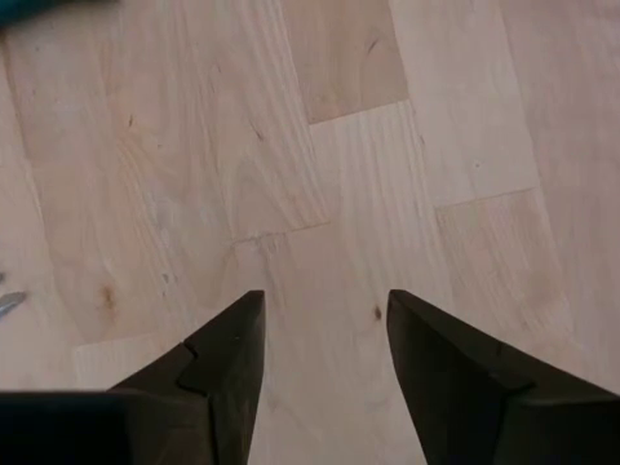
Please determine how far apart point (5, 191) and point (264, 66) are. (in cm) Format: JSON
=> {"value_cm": 14.6}
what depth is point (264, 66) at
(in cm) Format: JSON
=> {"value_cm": 19.7}
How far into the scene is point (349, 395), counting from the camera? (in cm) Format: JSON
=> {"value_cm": 19.4}
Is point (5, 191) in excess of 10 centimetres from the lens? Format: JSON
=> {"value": true}
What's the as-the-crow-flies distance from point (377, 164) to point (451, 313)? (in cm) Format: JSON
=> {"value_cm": 7.5}
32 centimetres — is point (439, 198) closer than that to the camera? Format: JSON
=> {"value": true}
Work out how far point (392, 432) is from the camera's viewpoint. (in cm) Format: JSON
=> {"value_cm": 19.2}
